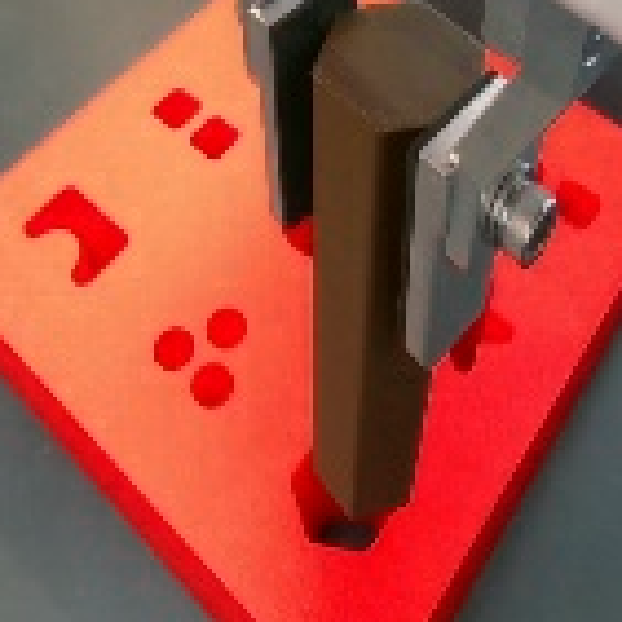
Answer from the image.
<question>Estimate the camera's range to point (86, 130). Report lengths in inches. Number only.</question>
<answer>12.6</answer>
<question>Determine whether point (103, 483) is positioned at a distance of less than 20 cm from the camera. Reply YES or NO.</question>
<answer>NO</answer>
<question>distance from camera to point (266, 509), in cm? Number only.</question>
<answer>22.3</answer>
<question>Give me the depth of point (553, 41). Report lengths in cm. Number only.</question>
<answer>10.2</answer>
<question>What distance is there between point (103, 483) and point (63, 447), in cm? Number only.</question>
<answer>3.4</answer>
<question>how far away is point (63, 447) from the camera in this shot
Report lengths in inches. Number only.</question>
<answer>11.7</answer>
